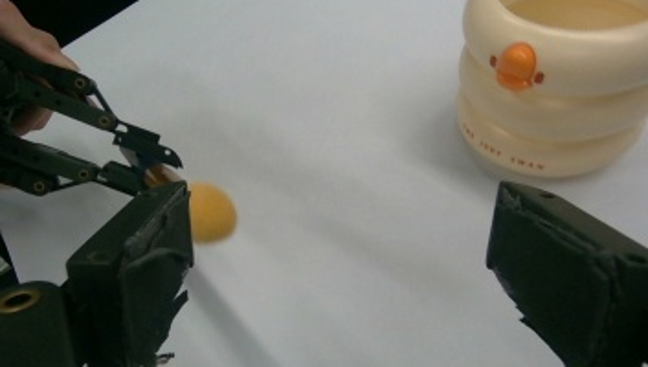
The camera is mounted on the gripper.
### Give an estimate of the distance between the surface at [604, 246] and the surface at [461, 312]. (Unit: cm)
approx. 15.8 cm

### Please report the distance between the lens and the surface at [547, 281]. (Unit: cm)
approx. 8.0 cm

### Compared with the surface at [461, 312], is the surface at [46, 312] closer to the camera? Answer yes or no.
yes

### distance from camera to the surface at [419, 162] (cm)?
approx. 27.3 cm

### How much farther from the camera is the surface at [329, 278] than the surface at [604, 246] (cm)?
approx. 17.0 cm

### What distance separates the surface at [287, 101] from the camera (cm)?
approx. 33.4 cm

